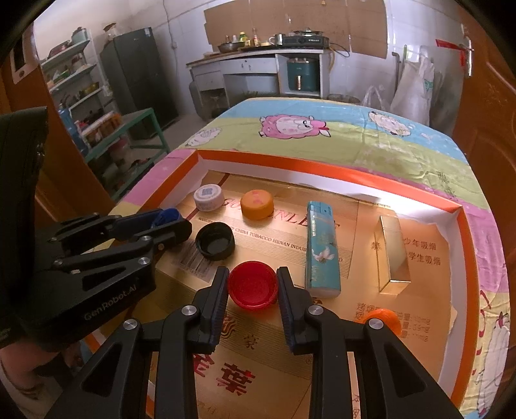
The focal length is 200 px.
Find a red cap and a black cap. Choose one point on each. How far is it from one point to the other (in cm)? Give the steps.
Red cap: at (253, 286), depth ≈ 11.6 cm
Black cap: at (215, 241), depth ≈ 15.6 cm
Difference in the image plane ≈ 3.9 cm
Depth difference = 15.6 - 11.6 = 4.0 cm
Straight-line distance = sqrt(difference in the image plane^2 + depth difference^2) = sqrt(3.9^2 + 4.0^2) = 5.6 cm
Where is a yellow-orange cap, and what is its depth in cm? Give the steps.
Pixel: (257, 203)
Opposite edges: (240, 208), (273, 201)
Size in pixels = sqrt((273 - 240)^2 + (208 - 201)^2) = 34 px
Actual size ≈ 2.9 cm
Depth = focal length * actual size / size in pixels = 200 * 2.9 / 34 = 17.1 cm
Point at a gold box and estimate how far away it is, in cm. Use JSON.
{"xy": [393, 254], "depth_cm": 11.2}
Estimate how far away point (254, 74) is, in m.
1.394
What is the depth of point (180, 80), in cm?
198.3
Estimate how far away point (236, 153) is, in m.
0.202
